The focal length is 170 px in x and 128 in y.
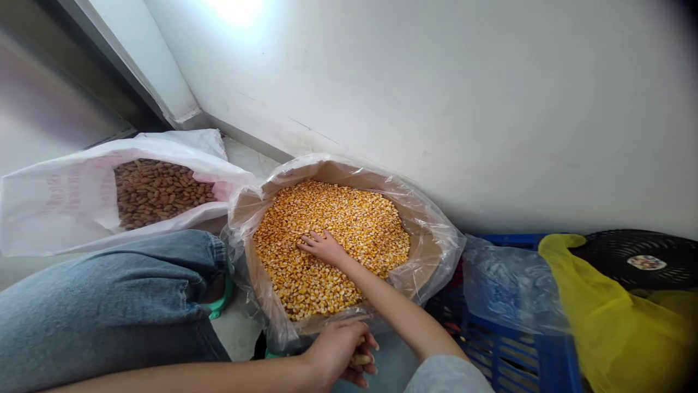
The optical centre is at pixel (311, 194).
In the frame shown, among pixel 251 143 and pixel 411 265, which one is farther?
pixel 251 143

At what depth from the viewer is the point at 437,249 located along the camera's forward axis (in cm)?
40.5

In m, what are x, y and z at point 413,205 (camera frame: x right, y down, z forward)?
(0.271, 0.039, 0.456)

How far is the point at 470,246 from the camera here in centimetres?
43.1

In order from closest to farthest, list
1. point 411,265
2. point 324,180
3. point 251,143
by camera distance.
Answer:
point 411,265 < point 324,180 < point 251,143

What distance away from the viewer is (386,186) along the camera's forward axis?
48.3cm

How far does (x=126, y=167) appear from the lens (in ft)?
1.696

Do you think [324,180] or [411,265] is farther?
[324,180]

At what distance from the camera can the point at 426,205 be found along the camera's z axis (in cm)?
44.7

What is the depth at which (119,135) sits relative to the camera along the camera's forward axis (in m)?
0.590

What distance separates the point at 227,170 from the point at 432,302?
2.419ft

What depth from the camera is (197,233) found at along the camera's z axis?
370 mm

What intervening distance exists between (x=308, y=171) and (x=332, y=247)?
0.853 ft

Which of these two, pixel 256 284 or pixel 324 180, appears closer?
pixel 256 284

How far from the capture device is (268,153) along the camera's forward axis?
71.6 cm

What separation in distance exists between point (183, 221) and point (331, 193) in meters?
0.397

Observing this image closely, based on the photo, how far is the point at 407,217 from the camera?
1.615ft

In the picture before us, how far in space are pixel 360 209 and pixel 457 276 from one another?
0.353 metres

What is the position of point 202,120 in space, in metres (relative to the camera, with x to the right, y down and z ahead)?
(-0.415, -0.377, 0.652)

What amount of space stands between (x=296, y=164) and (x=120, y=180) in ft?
1.676

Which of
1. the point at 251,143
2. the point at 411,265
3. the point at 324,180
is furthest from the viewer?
the point at 251,143

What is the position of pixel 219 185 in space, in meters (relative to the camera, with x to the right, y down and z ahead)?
(-0.275, -0.037, 0.512)

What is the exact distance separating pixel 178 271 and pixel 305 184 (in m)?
0.393
